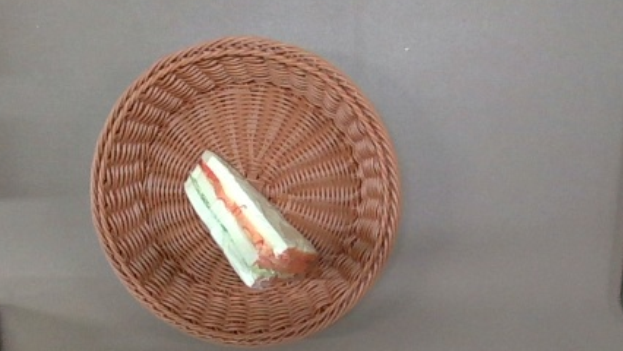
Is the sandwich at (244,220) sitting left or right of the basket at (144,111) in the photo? Right.
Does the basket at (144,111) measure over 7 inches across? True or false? True.
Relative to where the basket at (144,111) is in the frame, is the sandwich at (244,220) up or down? Down.
